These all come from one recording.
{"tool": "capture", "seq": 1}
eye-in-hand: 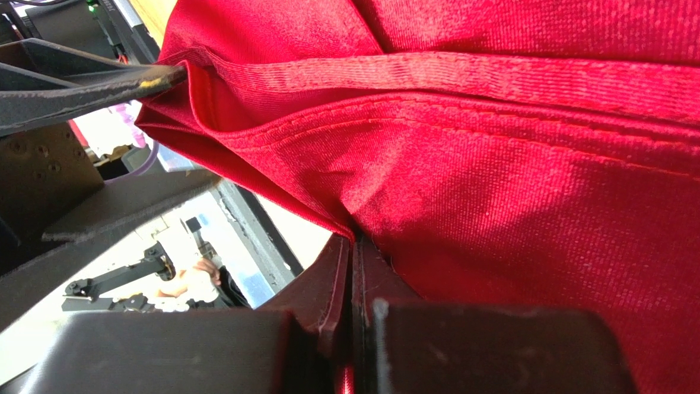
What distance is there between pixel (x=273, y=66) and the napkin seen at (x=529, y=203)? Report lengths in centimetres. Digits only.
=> 8.2
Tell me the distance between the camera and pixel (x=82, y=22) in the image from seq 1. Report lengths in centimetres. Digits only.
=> 35.8
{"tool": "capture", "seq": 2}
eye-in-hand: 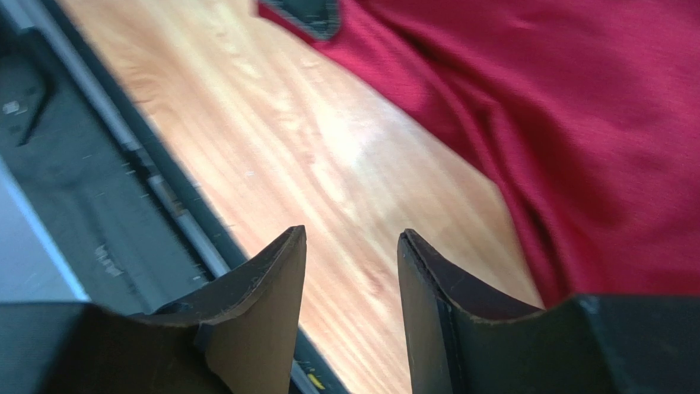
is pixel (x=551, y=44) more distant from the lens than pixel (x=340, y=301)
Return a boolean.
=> false
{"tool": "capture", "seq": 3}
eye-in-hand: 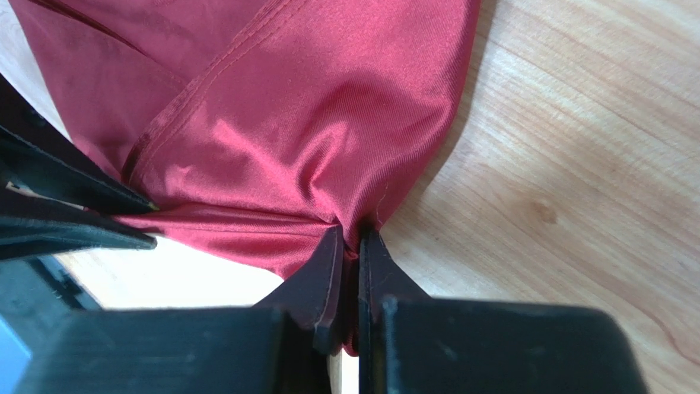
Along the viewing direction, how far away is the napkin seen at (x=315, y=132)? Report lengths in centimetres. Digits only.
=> 15.5
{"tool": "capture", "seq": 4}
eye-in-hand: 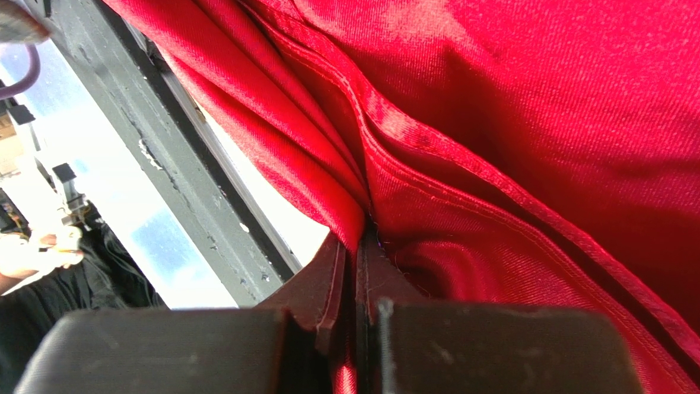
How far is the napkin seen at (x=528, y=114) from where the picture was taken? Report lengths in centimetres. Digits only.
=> 8.8
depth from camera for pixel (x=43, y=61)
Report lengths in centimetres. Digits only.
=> 37.3
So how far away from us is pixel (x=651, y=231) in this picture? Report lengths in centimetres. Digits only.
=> 8.5
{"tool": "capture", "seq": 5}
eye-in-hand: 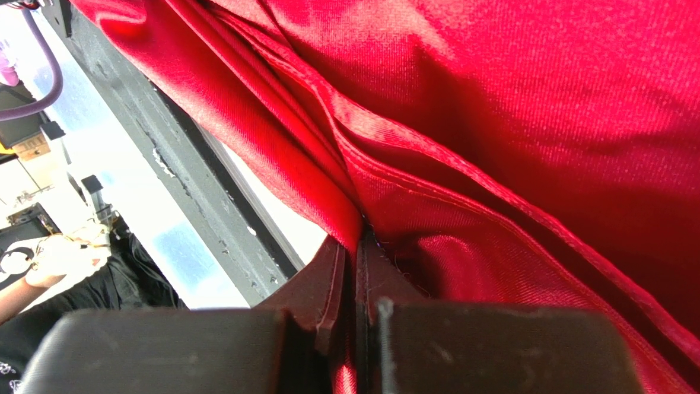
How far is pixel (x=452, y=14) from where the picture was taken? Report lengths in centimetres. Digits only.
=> 8.6
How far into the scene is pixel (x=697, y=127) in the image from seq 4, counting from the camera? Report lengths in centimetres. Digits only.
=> 7.1
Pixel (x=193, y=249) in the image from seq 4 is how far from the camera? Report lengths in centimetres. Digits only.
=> 35.2
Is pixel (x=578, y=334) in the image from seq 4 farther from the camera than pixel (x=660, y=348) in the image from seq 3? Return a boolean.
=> false
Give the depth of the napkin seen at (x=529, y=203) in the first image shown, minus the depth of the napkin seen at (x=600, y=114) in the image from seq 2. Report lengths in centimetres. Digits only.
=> -6.4
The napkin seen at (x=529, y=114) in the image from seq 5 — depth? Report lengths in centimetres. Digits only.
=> 8.6
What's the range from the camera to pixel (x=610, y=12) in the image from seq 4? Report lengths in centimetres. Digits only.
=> 7.0
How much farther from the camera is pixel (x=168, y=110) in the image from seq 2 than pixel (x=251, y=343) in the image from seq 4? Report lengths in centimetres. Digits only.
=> 20.8
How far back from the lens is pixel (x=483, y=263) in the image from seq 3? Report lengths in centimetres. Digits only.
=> 14.3
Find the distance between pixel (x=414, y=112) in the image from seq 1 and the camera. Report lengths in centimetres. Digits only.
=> 8.9
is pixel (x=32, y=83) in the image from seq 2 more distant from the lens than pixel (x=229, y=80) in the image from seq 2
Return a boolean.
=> true
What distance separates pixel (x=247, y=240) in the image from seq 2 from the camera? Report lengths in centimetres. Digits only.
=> 23.0
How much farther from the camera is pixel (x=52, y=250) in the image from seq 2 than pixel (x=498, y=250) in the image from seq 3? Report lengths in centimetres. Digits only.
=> 17.9
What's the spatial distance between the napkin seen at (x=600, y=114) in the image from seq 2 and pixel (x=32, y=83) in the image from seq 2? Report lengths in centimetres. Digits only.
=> 36.8
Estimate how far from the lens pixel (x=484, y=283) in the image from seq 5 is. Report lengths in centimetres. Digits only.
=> 11.6
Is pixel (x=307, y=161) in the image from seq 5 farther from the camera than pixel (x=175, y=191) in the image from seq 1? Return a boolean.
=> false
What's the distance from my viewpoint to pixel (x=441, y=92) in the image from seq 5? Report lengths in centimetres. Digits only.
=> 10.0
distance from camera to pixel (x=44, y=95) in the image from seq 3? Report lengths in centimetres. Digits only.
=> 25.5
